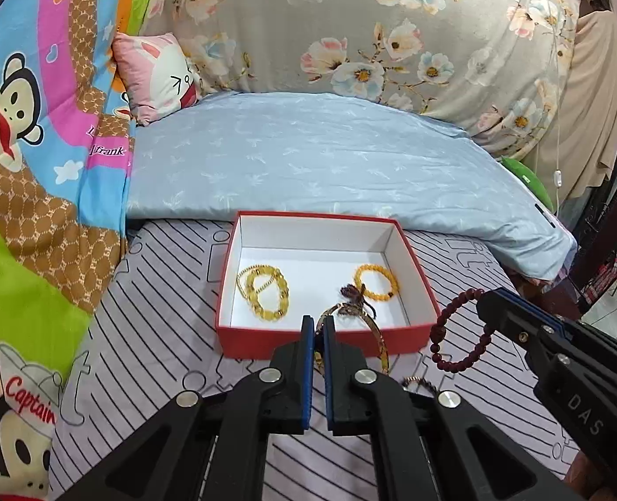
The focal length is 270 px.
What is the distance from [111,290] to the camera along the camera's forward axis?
0.295 meters

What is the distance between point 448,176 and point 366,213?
0.385 meters

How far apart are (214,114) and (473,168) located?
0.893m

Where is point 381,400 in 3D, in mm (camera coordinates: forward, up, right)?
(65, -42, 20)

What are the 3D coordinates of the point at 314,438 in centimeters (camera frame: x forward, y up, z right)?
(21.3, -18.0, 0.4)

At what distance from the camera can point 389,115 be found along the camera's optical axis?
0.967 meters

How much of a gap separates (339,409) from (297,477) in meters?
0.198

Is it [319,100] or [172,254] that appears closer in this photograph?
[172,254]

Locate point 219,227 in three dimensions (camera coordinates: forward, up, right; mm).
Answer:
(422, 38, -144)

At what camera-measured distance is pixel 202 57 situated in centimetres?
82.1

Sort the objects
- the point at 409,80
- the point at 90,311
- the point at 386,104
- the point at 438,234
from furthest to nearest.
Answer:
the point at 386,104
the point at 409,80
the point at 438,234
the point at 90,311

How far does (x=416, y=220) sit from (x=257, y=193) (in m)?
0.285

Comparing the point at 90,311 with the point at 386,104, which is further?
the point at 386,104

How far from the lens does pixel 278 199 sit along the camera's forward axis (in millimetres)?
437

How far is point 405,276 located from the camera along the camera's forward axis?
0.347 metres

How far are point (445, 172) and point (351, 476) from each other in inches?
28.94

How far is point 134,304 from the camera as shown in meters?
0.289

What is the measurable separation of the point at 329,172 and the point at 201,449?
531mm

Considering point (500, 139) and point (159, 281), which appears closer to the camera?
point (159, 281)

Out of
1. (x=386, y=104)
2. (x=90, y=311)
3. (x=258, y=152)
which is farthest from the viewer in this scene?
(x=386, y=104)

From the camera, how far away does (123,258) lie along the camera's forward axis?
34.5cm

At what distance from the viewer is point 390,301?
1.145ft

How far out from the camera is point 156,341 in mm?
261
